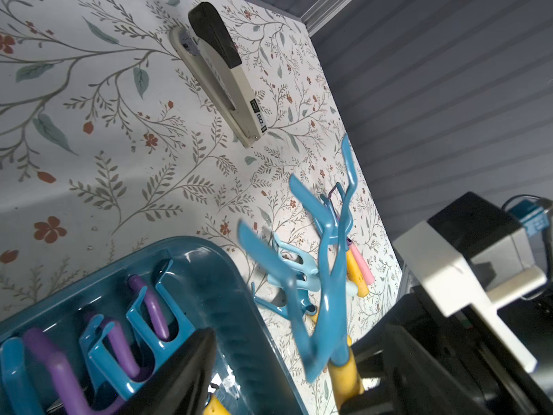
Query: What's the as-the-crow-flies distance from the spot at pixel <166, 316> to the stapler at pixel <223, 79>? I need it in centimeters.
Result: 24.8
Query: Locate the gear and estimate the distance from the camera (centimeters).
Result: Not visible.
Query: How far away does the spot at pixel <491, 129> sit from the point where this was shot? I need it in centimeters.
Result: 48.0
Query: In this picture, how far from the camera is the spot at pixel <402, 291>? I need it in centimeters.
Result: 63.2
